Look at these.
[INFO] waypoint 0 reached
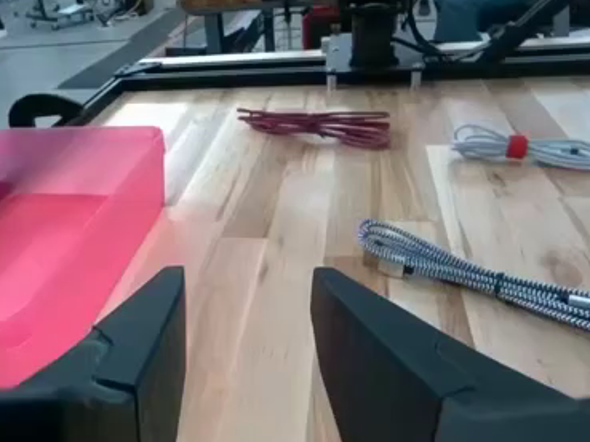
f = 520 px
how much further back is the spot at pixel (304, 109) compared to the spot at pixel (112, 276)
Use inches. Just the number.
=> 11.2
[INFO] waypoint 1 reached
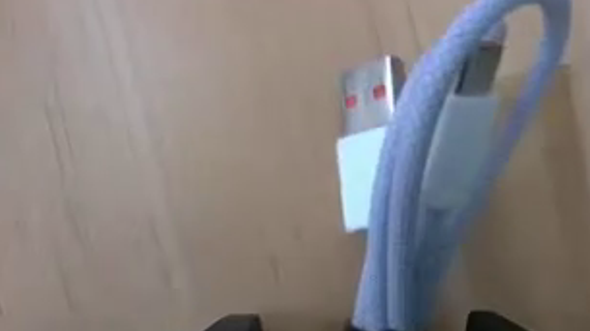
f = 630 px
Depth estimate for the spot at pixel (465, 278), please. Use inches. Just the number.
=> 4.0
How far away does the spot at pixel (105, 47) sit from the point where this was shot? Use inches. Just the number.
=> 4.1
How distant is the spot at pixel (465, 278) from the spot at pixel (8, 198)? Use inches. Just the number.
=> 2.9
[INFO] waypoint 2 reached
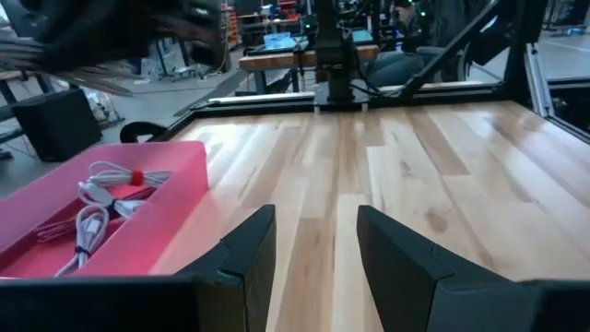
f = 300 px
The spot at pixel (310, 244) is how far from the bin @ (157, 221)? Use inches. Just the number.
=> 6.3
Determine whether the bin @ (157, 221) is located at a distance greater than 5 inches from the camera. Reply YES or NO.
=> YES
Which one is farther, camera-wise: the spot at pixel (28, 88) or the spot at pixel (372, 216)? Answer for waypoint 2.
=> spot at pixel (28, 88)
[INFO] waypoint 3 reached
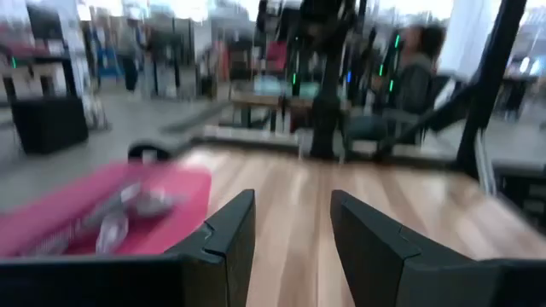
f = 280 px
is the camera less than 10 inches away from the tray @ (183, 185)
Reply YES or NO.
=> NO
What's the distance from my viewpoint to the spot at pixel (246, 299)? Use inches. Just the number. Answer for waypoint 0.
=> 13.2
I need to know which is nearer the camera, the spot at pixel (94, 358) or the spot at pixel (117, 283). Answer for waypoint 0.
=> spot at pixel (94, 358)
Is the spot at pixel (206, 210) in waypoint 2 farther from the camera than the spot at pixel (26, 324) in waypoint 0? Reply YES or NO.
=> YES
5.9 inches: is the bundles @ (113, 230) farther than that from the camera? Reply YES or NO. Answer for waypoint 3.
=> YES
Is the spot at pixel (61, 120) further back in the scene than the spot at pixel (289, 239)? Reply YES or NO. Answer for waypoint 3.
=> YES
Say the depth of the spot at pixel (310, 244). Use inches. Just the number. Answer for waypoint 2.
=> 11.9
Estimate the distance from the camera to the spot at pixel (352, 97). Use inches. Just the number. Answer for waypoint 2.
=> 26.3
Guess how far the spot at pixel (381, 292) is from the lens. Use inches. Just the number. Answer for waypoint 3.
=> 2.7
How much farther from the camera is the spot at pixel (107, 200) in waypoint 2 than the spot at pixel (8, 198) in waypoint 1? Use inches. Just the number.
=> 10.6
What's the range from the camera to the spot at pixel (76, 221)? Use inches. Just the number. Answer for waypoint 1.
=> 3.8
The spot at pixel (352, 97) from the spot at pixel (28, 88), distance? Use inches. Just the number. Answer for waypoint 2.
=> 161.4
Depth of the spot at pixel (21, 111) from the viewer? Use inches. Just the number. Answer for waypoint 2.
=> 103.7
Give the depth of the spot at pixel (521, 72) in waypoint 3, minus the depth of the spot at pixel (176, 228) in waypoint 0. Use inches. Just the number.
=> 119.5
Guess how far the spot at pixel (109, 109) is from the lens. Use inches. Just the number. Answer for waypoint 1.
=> 4.0
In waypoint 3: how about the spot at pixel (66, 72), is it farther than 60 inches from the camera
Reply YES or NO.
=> YES
